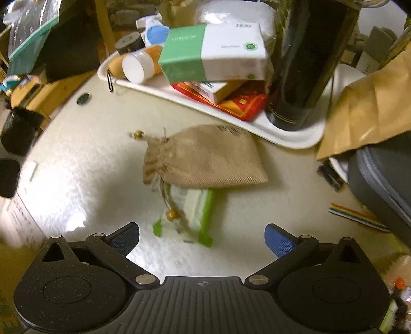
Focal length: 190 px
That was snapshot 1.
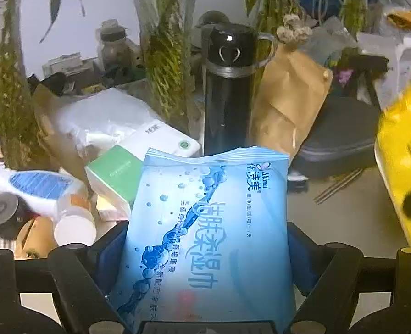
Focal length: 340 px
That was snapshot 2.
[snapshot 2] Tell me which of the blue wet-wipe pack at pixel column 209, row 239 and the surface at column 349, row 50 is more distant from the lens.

the surface at column 349, row 50

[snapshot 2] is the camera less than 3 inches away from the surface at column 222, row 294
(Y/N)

N

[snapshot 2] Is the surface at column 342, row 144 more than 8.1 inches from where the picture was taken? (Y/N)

Y

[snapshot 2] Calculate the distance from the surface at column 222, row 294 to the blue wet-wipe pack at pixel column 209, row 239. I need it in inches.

approximately 1.0 inches

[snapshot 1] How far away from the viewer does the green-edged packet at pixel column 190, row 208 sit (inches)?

approximately 7.6 inches

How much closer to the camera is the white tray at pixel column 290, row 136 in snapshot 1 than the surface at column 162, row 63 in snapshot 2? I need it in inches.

10.2 inches

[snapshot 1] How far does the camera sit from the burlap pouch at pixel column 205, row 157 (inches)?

approximately 8.0 inches

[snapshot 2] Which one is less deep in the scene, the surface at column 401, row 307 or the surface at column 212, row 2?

the surface at column 401, row 307

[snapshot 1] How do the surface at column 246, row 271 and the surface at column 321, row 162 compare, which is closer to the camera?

the surface at column 246, row 271

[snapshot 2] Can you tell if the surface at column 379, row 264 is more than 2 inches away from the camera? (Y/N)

Y

